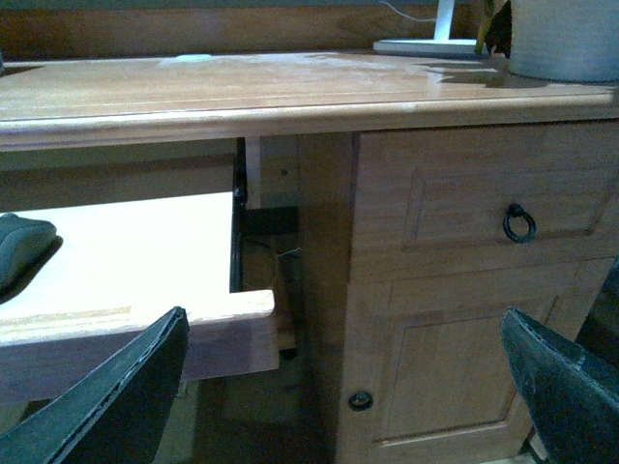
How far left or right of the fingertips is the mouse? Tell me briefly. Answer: About 20.7 cm to the left, I think.
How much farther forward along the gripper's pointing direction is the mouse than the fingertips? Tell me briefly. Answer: 15.4 cm ahead.
